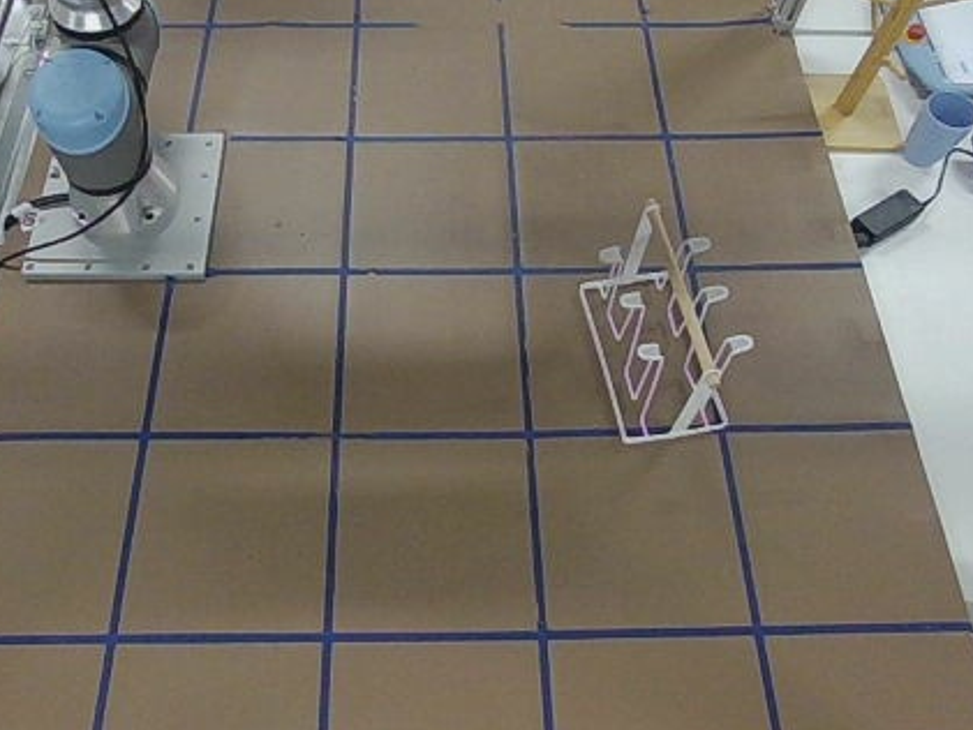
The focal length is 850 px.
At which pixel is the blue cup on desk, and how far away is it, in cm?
(946, 116), 130.6 cm
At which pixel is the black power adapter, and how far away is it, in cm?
(884, 218), 128.4 cm
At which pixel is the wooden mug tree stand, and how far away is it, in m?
(858, 107), 1.391 m
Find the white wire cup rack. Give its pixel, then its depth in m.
(648, 310), 1.145 m
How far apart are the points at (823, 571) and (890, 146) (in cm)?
75.5
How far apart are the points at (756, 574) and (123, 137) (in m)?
0.924
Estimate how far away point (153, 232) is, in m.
1.193
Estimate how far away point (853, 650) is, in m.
0.934
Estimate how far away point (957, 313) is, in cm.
122.9
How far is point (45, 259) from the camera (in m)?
1.177
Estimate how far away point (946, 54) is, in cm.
144.3
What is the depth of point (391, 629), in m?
0.951
